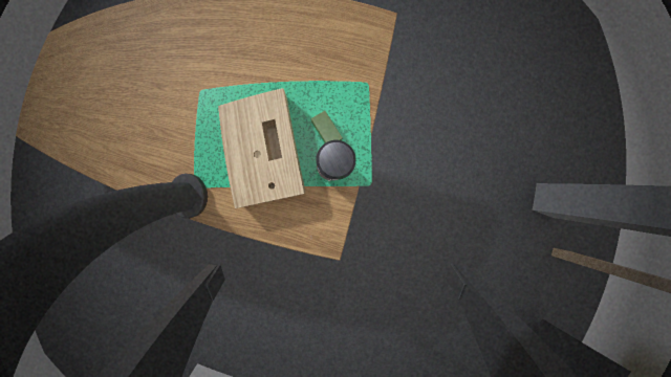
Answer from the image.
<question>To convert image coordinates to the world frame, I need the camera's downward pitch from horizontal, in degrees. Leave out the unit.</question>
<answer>86</answer>
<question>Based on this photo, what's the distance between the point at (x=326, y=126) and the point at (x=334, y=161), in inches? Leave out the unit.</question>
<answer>5.2</answer>
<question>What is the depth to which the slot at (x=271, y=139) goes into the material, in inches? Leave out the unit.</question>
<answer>1.6</answer>
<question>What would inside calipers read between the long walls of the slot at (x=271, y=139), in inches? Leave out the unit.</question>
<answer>1.0</answer>
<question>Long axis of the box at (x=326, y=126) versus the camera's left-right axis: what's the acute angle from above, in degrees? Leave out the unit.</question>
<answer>58</answer>
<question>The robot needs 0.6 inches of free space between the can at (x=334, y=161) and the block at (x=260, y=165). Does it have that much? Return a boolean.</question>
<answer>True</answer>
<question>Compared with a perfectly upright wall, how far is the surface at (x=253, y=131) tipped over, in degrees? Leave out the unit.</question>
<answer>90</answer>
